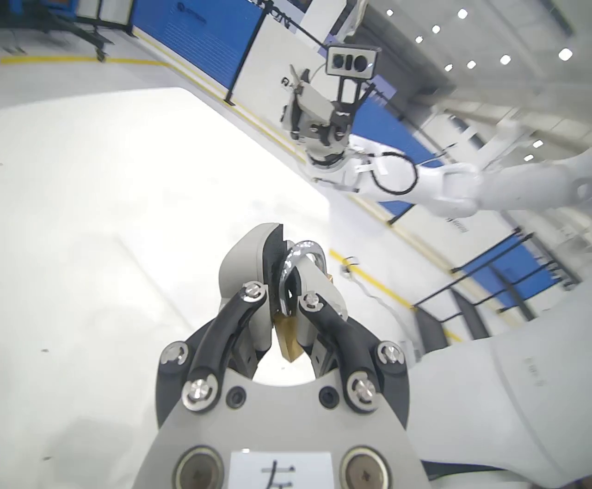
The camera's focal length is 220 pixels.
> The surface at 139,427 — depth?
17.6 centimeters
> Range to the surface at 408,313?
216.0 centimeters
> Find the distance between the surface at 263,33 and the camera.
242.7 centimeters
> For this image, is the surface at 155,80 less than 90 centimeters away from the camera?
no
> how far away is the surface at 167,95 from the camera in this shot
56.6 centimeters
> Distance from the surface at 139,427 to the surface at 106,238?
20.4 centimeters
